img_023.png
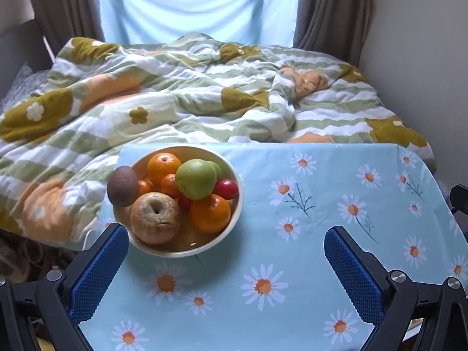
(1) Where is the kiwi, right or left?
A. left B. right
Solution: A.
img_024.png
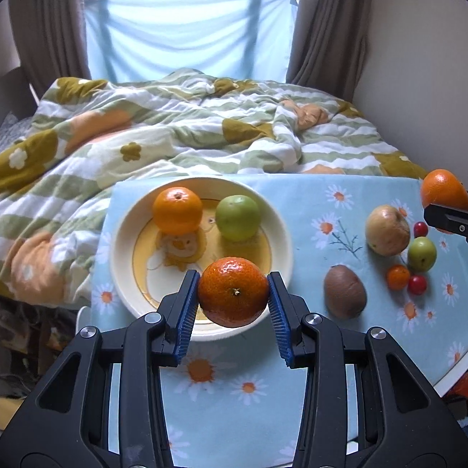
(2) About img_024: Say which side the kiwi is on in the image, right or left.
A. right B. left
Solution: A.
